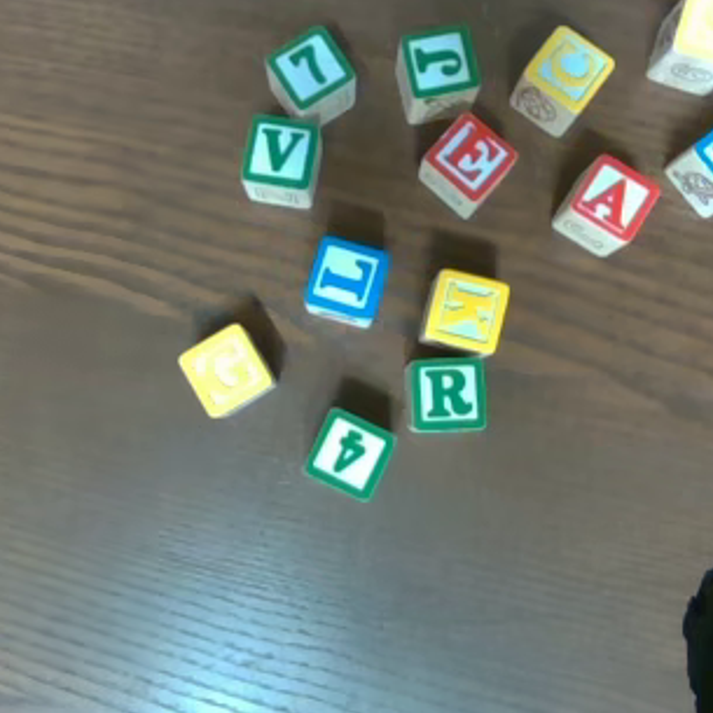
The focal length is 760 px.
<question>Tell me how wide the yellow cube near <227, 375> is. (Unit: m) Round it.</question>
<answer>0.03 m.</answer>
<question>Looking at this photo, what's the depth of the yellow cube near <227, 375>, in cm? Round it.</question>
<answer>32 cm.</answer>
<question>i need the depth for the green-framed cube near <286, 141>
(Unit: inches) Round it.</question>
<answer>13 in.</answer>
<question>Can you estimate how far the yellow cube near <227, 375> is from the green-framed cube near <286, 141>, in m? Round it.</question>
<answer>0.10 m.</answer>
